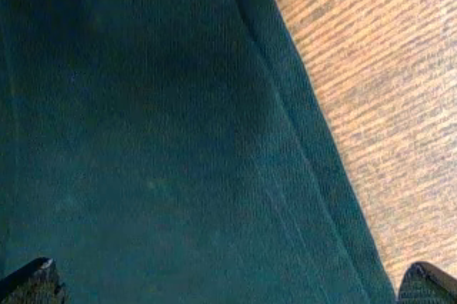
Q: How far should the end effector advance along its axis to be level with the dark fabric at (44, 96)?
A: 113 mm
B: 65 mm
A: A
Q: Give the lateral move that would center the gripper on the dark fabric at (44, 96).
A: right 81 mm
B: left 81 mm
A: B
